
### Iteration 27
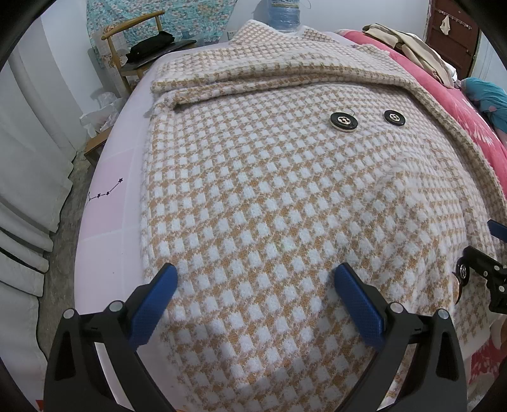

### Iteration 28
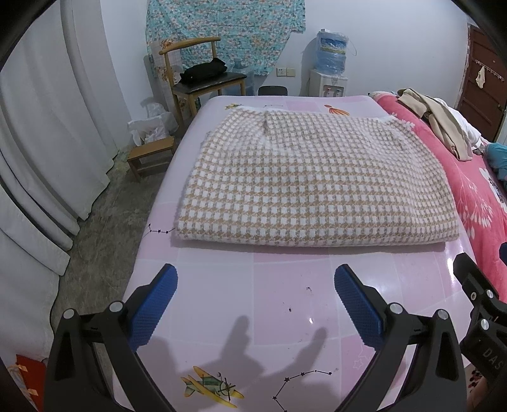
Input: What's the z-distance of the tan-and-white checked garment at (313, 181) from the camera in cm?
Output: Close to 25.6 cm.
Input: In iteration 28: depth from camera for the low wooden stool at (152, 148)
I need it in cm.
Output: It's roughly 94.7 cm from the lens.
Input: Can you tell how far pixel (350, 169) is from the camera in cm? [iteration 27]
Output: It's about 13.0 cm away.
